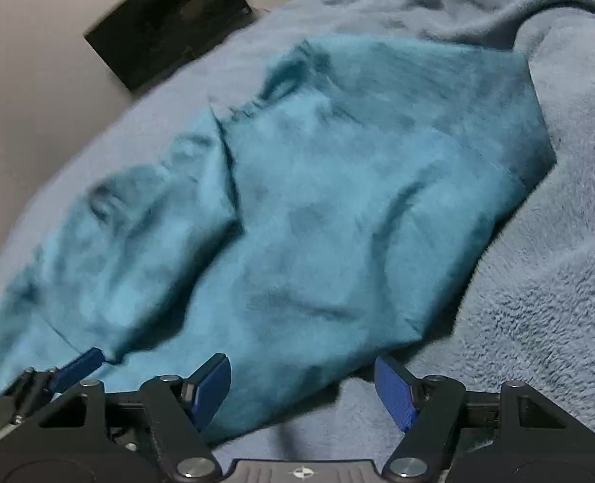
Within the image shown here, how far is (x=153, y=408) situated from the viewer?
0.073m

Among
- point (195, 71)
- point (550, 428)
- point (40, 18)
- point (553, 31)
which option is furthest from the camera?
point (40, 18)

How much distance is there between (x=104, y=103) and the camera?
70.74 inches

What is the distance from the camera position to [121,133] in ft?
2.538

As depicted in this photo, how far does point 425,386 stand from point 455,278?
0.091 meters

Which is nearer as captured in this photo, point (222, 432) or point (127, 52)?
point (222, 432)

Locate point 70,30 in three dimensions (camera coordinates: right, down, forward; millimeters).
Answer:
(-1263, -1208, 1480)

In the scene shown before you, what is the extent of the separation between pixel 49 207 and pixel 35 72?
1562mm

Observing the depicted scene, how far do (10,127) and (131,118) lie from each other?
181.0 centimetres

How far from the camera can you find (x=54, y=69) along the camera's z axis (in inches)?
63.28

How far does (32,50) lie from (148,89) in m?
0.860

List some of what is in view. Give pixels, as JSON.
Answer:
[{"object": "blanket", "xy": [592, 252]}, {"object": "garment", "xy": [301, 209]}]

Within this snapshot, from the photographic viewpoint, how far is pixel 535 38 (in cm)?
23.4

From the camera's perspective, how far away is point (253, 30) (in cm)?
79.5

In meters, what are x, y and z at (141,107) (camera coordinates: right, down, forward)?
(-0.409, -0.359, 0.848)

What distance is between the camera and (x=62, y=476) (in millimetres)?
42

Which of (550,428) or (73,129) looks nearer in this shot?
(550,428)

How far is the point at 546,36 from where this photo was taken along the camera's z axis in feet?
0.733
